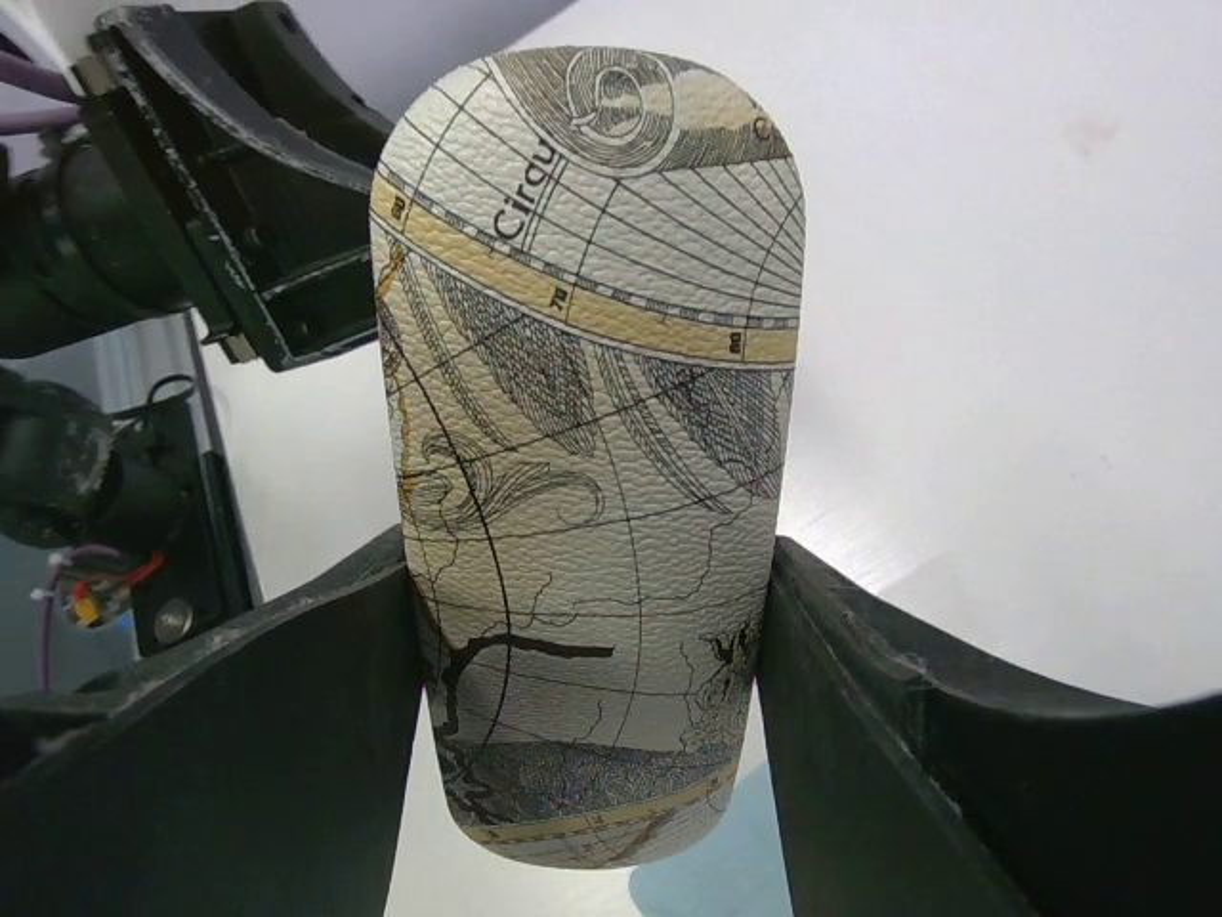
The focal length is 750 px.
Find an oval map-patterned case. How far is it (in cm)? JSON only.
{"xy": [587, 209], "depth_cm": 9.7}
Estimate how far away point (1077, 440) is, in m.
0.369
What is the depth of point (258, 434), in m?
0.551
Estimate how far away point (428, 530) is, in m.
0.111
